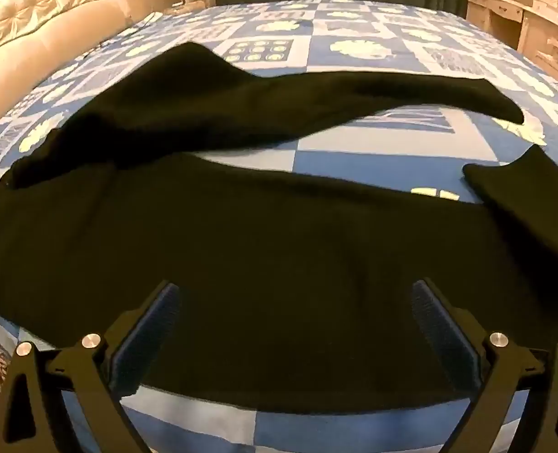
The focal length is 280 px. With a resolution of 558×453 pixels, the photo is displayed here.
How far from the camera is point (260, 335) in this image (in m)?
0.156

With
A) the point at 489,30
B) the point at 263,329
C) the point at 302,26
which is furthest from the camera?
the point at 489,30

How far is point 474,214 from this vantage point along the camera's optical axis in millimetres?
191

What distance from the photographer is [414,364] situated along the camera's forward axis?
0.436 ft

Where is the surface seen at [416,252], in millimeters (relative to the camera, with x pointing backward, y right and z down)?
(-178, 95, 19)

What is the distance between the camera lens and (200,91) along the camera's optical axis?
320 millimetres

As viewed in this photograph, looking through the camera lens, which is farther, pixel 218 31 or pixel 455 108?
pixel 218 31

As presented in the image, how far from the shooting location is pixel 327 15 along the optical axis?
766 mm

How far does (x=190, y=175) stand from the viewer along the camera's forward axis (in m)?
0.247

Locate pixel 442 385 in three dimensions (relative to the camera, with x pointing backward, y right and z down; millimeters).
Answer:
(-122, 90, 94)

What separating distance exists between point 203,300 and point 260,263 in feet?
0.150

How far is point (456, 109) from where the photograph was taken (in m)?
0.309

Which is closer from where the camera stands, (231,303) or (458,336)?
(458,336)

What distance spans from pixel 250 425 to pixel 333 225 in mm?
144

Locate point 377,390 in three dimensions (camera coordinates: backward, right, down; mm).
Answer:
(-128, 51, 91)

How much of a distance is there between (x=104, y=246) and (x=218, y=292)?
0.113 metres

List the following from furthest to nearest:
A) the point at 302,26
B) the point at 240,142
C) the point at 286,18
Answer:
the point at 286,18 > the point at 302,26 > the point at 240,142

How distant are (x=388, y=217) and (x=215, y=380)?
163 mm

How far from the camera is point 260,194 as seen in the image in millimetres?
226

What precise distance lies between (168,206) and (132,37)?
4.165 feet

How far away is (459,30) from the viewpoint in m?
0.699

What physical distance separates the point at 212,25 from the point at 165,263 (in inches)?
38.16

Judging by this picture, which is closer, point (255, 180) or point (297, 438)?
point (297, 438)
